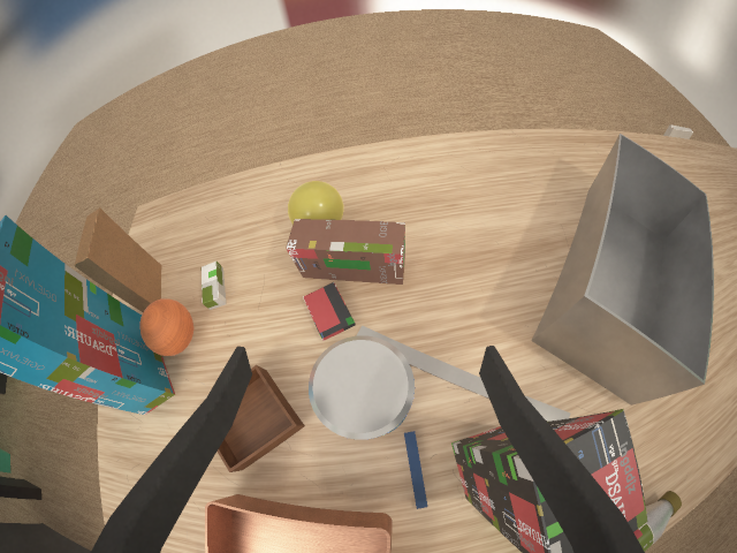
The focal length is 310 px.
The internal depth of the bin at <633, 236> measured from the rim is 11.3 centimetres.
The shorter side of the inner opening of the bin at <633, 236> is 14.8 centimetres.
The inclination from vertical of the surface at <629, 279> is 90°.
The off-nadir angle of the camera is 28°.
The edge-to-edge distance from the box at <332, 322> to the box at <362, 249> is 0.6 centimetres.
